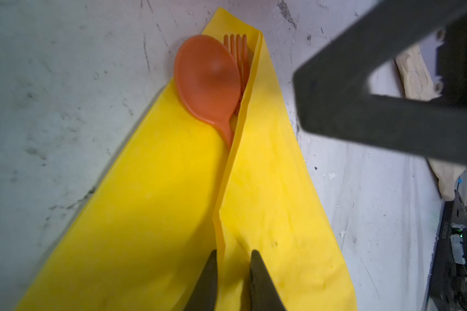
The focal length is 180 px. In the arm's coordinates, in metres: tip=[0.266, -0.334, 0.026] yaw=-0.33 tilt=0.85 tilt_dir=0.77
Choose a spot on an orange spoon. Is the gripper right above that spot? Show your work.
Orange spoon: pixel (208, 82)
Where the gripper would land: (235, 262)
Offset right in the picture ≈ -0.020 m
Offset up in the picture ≈ 0.089 m
Picture right, in the arm's axes = (cos(yaw), sin(yaw)) = (cos(-0.33), sin(-0.33)) = (0.946, -0.324)
Picture up, in the arm's axes = (-sin(yaw), cos(yaw)) = (0.324, 0.946)
Move = offset right × picture right + offset up × picture up = -0.020 × (0.946, -0.324) + 0.089 × (0.324, 0.946) = (0.010, 0.091) m
Goal = tip + move = (0.266, -0.334) + (0.010, 0.091) = (0.276, -0.243) m
Distance to move = √(0.010² + 0.091²) = 0.092 m
Lined up (within 0.02 m)? 0.092 ≥ 0.02, so no
